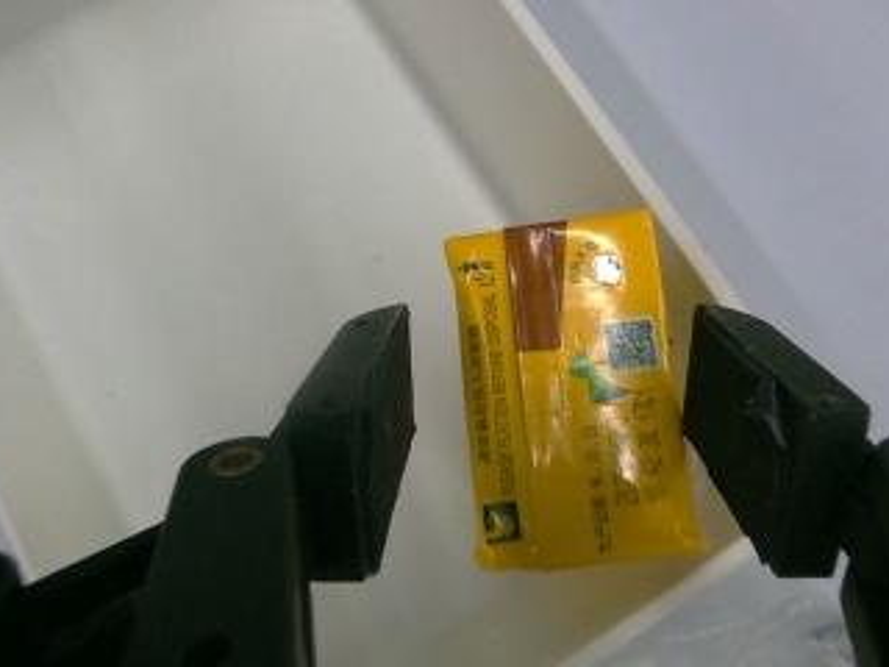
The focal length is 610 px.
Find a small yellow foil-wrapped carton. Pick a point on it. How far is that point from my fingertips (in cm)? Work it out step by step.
Where the fingertips would meet: pixel (563, 368), depth: about 11.2 cm
Small yellow foil-wrapped carton: pixel (573, 404), depth: about 11.5 cm
Forward = object depth - fingertip depth = 11.5 - 11.2 = 0.3 cm
Right of the fingertips: about 0.2 cm
Down from the fingertips: about 0.7 cm
Distance = sqrt(forward^2 + right^2 + down^2) = sqrt(0.3^2 + 0.2^2 + 0.7^2) = 0.8 cm
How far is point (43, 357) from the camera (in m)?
0.218
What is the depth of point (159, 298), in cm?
22.3
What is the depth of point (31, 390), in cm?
21.0
